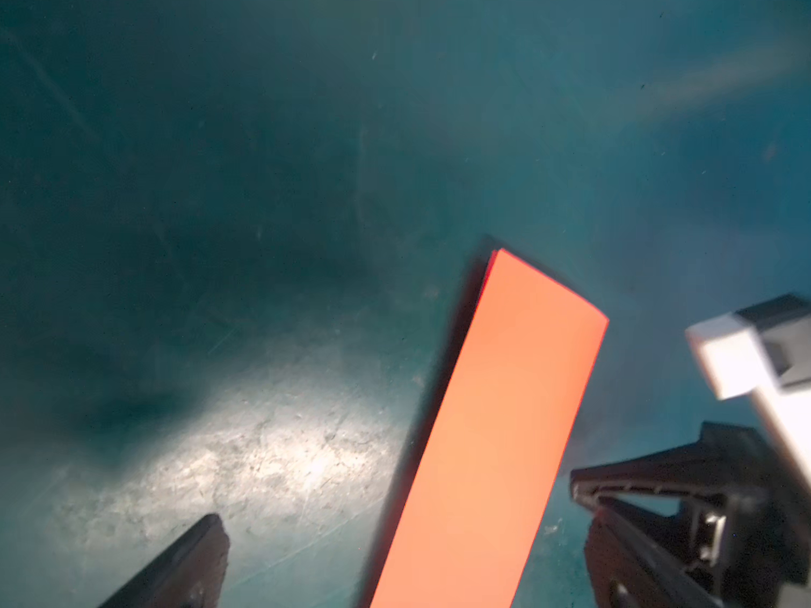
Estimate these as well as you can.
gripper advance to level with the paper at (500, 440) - 8.5 centimeters.
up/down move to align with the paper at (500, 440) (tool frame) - Down 6.3 centimeters.
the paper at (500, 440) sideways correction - Right 5.3 centimeters.
